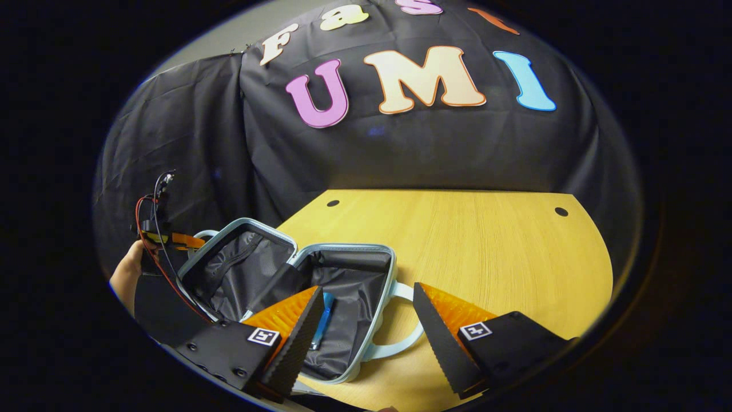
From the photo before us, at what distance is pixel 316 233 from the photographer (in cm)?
57.7

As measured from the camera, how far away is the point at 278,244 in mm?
459

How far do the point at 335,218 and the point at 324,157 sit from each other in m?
0.312

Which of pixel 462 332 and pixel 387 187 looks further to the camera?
pixel 387 187

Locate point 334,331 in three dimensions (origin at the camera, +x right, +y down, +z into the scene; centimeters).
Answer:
(-5.5, 24.3, 26.0)

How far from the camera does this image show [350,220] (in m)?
0.609

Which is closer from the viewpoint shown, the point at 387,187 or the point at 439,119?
the point at 439,119

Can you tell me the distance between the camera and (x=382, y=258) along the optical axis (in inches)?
13.45

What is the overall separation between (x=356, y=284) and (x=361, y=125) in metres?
0.584

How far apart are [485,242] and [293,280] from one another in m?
0.452

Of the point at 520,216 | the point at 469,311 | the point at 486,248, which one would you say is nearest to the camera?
the point at 469,311

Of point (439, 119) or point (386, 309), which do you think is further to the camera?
point (439, 119)

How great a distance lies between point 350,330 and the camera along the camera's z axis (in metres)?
0.257

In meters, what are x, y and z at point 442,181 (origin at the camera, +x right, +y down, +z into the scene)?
(0.282, -0.124, 0.630)

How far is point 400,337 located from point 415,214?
40.5cm

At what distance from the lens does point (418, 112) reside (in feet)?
1.703

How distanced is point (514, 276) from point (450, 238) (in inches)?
7.91

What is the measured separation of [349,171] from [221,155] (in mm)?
673

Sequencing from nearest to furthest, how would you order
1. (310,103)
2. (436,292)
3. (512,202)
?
(436,292), (512,202), (310,103)

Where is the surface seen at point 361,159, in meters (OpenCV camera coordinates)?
(-0.018, -0.227, 0.692)

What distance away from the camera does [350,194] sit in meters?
0.789

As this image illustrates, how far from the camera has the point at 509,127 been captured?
416mm

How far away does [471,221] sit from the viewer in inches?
18.30
